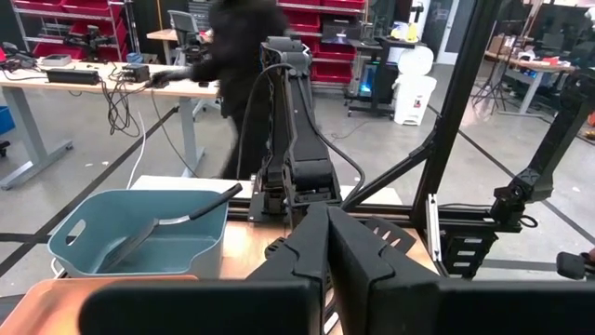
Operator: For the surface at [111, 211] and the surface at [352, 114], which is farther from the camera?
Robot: the surface at [352, 114]
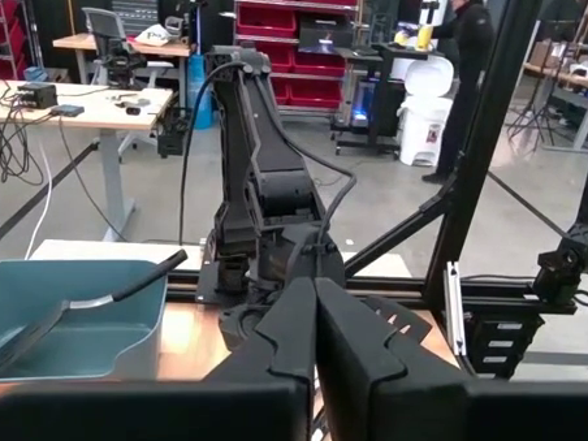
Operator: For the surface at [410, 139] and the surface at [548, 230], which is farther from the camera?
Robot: the surface at [410, 139]
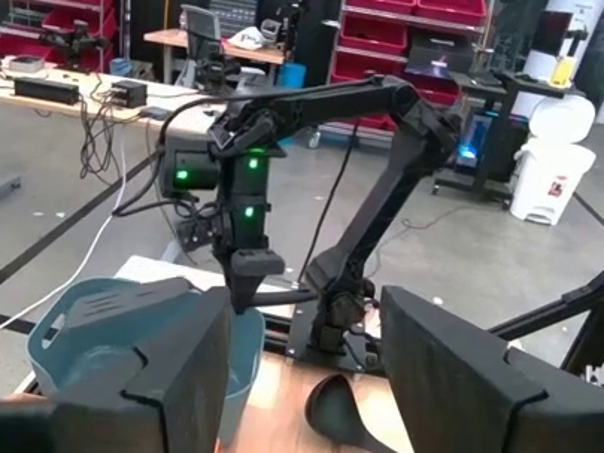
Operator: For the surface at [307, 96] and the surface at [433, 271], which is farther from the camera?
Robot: the surface at [433, 271]
